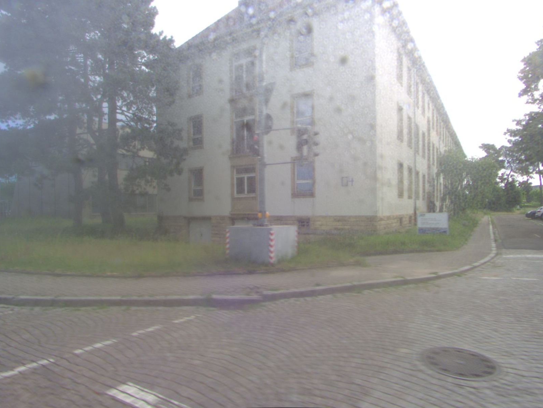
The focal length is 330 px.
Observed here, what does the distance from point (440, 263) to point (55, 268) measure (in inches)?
404

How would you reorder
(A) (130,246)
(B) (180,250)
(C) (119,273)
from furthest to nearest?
1. (A) (130,246)
2. (B) (180,250)
3. (C) (119,273)

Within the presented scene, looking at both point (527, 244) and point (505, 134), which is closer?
point (527, 244)

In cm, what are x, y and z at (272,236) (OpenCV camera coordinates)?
(2, 77, 823)

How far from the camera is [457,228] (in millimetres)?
18203

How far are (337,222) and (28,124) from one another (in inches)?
763

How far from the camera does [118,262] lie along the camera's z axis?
878 centimetres

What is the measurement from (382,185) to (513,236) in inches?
312

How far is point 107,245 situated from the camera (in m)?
10.9

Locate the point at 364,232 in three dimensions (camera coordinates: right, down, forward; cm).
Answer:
(473, 140, 1665)

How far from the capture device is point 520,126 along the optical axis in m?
21.5

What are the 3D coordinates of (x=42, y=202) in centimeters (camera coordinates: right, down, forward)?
(-2398, -18, 3601)

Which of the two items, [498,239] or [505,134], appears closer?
[498,239]

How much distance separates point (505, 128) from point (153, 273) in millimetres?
24276

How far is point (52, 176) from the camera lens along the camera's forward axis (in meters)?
17.4

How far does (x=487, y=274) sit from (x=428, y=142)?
81.3 ft

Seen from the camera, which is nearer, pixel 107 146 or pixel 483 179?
pixel 107 146

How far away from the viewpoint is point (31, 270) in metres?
8.30

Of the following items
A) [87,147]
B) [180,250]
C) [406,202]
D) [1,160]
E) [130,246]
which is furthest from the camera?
[406,202]

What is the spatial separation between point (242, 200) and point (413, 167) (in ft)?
42.4

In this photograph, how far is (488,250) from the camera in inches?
480

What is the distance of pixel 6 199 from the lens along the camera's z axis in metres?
41.1

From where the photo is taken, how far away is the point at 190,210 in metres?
23.8
